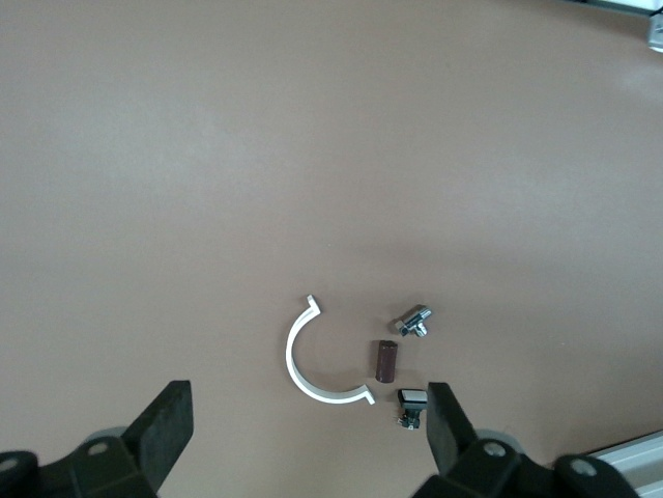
Operator: Point [556, 278] — depth (cm)? A rough figure will do. Number only.
Robot: 65
Operator: Work out how far point [508, 216] is from the camera's viewpoint. Use cm. A rough figure will do. Number only.
Robot: 63
Operator: closer to camera: point [628, 441] or point [364, 99]?
Robot: point [364, 99]
